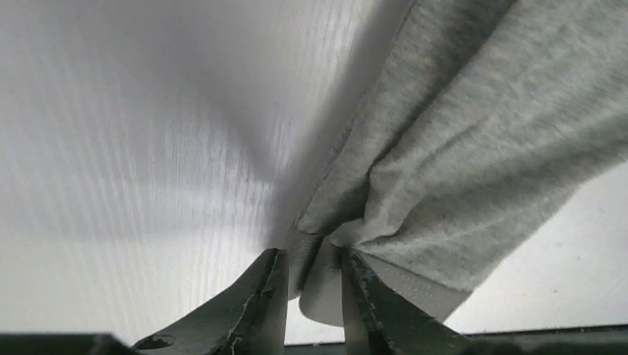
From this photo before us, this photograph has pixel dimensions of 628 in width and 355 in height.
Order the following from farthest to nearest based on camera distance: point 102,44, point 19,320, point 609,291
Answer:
point 609,291
point 19,320
point 102,44

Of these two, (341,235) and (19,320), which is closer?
(341,235)

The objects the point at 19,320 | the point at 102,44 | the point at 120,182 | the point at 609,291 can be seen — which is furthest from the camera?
the point at 609,291

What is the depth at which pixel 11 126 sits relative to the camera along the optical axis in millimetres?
138

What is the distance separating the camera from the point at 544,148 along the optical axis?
0.514 ft

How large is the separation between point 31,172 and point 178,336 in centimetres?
10.8

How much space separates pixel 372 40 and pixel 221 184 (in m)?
0.07

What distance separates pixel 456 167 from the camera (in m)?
0.16

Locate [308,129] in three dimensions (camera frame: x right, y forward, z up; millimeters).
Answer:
(-2, 155, 16)

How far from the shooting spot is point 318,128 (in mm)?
156

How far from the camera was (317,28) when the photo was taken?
13.3 cm

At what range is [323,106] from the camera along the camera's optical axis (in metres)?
0.15

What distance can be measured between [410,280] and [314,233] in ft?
0.15

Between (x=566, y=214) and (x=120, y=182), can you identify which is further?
(x=566, y=214)

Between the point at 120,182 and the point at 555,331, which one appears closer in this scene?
the point at 120,182

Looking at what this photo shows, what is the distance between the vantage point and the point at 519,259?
0.23 metres

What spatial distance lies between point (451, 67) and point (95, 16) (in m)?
0.10

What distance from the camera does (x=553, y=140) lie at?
0.16m

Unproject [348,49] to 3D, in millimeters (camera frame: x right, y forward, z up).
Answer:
(11, 139, 39)

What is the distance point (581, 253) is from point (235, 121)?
199 mm

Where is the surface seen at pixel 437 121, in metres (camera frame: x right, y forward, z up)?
(0.039, 0.141, 0.017)

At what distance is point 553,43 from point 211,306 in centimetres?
12.3

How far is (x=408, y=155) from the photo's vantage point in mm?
146
